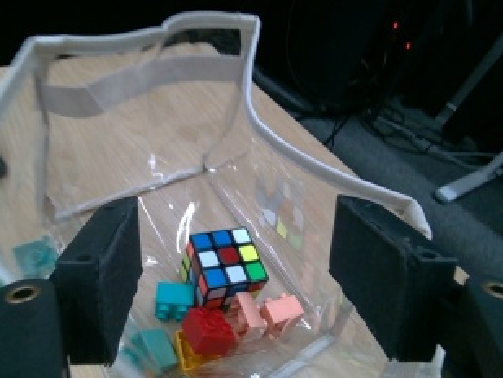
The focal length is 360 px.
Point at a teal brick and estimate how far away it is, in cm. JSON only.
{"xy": [176, 298], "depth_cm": 29.9}
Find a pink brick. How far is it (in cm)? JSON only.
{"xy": [269, 313], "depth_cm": 30.3}
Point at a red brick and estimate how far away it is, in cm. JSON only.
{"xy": [207, 331], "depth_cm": 27.1}
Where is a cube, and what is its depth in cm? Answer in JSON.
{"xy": [225, 264], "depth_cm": 30.0}
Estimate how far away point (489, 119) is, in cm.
175.3
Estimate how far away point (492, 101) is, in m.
1.667
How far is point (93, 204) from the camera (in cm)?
38.3
